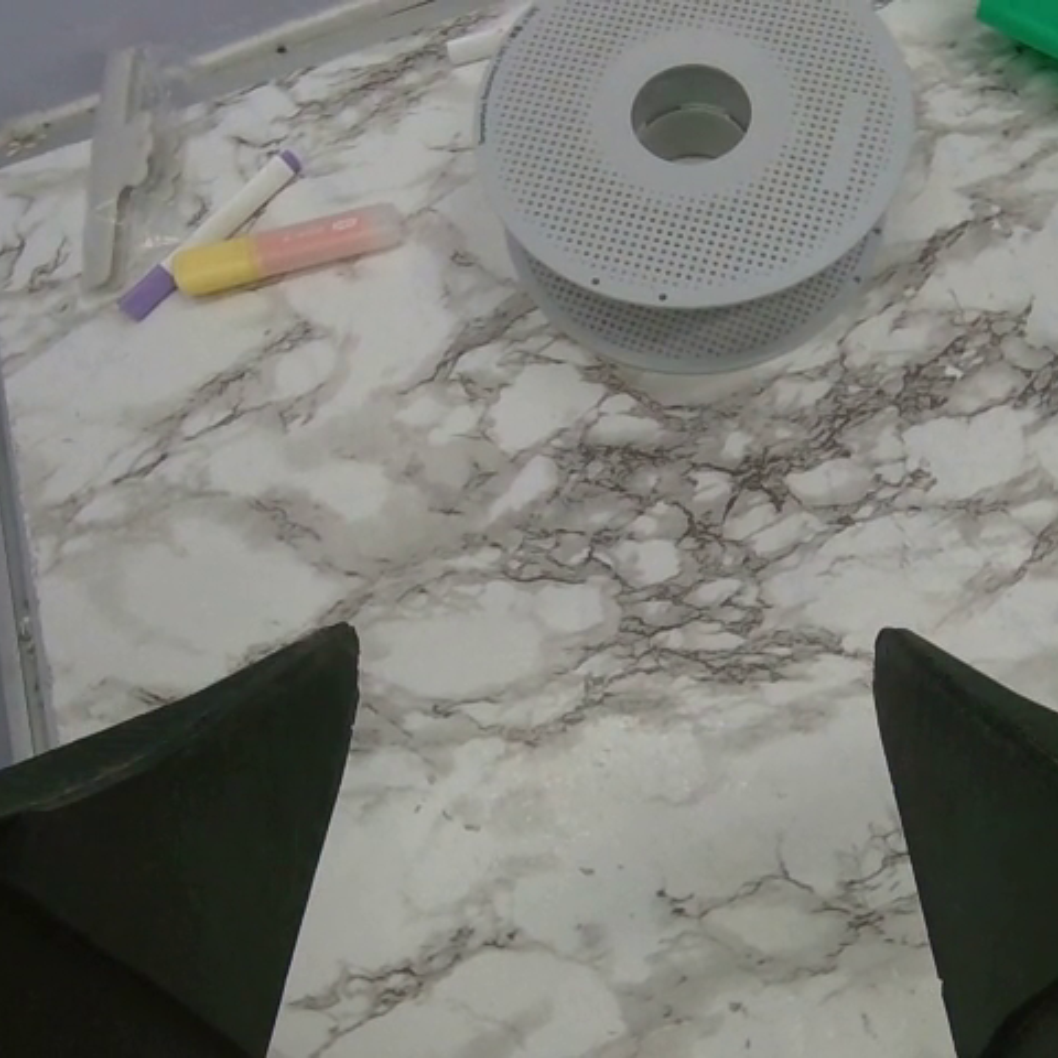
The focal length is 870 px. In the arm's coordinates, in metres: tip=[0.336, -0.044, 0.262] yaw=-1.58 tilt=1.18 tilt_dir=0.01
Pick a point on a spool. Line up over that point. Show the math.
Spool: pixel (693, 164)
Going straight down, the gripper lands at: (669, 751)
Offset right in the picture ~ 0.017 m
Offset up in the picture ~ 0.258 m
Picture right, in the arm's axes = (cos(yaw), sin(yaw)) = (cos(-1.58), sin(-1.58)) = (-0.009, -1.000)
Picture up, in the arm's axes = (-sin(yaw), cos(yaw)) = (1.000, -0.009)
Move = offset right * picture right + offset up * picture up = 0.017 * (-0.009, -1.000) + 0.258 * (1.000, -0.009) = (0.258, -0.019) m
Goal = tip + move = (0.336, -0.044) + (0.258, -0.019) = (0.594, -0.063) m
Distance to move = sqrt(0.258**2 + (-0.019)**2) = 0.259 m
Lined up already (within 0.02 m)? 0.259 >= 0.02, so no
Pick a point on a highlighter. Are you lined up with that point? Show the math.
Highlighter: pixel (241, 263)
Going straight down, the gripper lands at: (669, 751)
Offset right in the picture ~ -0.217 m
Offset up in the picture ~ 0.245 m
Picture right, in the arm's axes = (cos(yaw), sin(yaw)) = (cos(-1.58), sin(-1.58)) = (-0.009, -1.000)
Picture up, in the arm's axes = (-sin(yaw), cos(yaw)) = (1.000, -0.009)
Move = offset right * picture right + offset up * picture up = -0.217 * (-0.009, -1.000) + 0.245 * (1.000, -0.009) = (0.247, 0.215) m
Goal = tip + move = (0.336, -0.044) + (0.247, 0.215) = (0.583, 0.171) m
Distance to move = sqrt(0.247**2 + 0.215**2) = 0.327 m
Lined up (within 0.02 m)? 0.327 >= 0.02, so no
